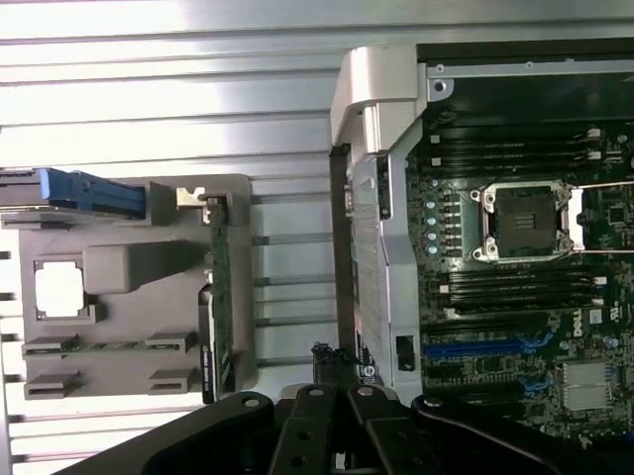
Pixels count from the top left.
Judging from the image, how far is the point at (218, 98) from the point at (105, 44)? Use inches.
4.7 inches

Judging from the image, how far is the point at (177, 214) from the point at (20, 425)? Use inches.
10.2 inches

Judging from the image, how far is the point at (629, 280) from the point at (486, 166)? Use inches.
7.0 inches

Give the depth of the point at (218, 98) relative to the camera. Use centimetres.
37.3 centimetres

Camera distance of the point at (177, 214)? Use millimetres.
369 millimetres

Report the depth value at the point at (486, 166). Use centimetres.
36.2 centimetres

